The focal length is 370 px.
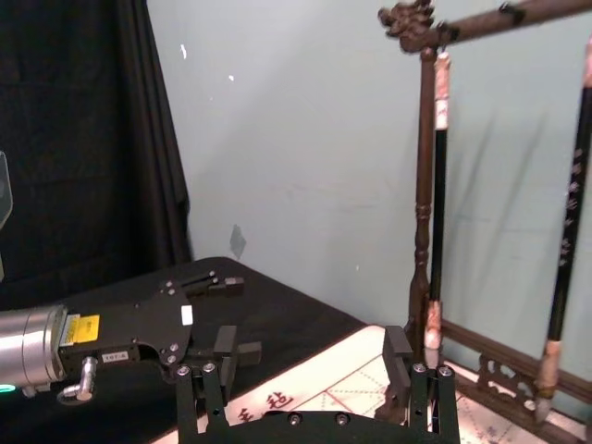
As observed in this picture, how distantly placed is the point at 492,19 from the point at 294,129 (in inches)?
13.94

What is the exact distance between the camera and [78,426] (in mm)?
360

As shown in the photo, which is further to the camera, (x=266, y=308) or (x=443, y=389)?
(x=266, y=308)

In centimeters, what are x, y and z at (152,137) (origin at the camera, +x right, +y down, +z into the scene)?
(-32.8, -19.6, 83.8)

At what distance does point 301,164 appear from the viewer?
0.559 m

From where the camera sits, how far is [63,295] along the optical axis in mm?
802

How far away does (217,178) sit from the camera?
76.8cm

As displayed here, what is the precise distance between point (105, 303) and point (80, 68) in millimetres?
512

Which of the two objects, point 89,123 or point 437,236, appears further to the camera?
point 89,123

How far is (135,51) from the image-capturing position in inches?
31.49

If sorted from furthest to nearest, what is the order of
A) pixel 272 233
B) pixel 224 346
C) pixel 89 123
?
pixel 89 123 > pixel 272 233 > pixel 224 346

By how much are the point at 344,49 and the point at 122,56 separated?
59.5cm

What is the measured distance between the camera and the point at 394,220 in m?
0.448

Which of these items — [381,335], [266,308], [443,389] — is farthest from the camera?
[266,308]

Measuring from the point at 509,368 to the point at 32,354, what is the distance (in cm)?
34.2

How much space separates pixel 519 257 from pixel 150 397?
0.404 m

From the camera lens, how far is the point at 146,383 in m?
0.413

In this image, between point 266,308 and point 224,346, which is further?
point 266,308

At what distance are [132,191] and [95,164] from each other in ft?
0.339

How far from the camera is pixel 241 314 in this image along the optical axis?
0.551 meters

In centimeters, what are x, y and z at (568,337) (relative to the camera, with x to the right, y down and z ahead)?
(24.2, 10.1, 31.8)

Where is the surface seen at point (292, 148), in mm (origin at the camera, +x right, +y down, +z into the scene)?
(-2, -115, 567)

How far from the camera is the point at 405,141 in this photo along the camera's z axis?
0.416m
